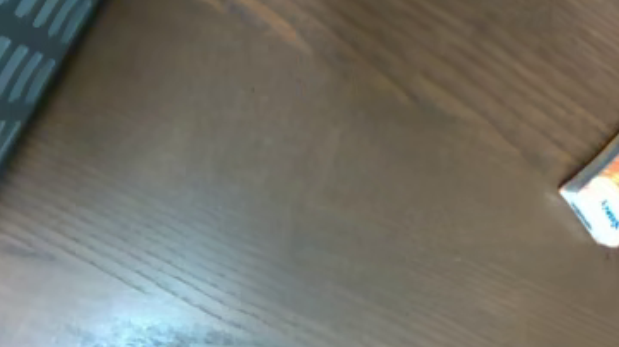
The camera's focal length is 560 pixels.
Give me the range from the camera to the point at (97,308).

36.8 cm

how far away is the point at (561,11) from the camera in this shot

38.1 cm

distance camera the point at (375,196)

37.6 cm

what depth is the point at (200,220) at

37.0 cm

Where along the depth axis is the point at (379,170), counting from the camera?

37.6 cm

